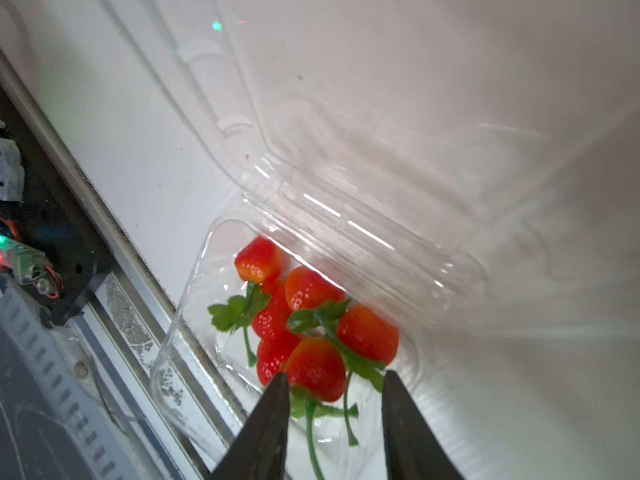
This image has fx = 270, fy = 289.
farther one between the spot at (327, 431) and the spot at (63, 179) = the spot at (63, 179)
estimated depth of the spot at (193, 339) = 158 mm
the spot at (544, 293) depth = 106 mm
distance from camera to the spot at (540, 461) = 111 mm
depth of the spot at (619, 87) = 94 mm
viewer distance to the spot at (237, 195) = 141 mm
